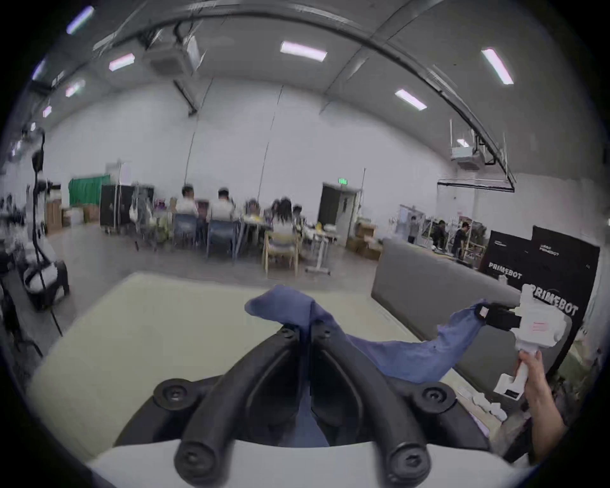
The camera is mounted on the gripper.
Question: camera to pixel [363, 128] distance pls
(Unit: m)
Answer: 5.91

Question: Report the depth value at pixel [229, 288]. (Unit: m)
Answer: 1.22

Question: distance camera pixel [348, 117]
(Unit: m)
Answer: 5.66

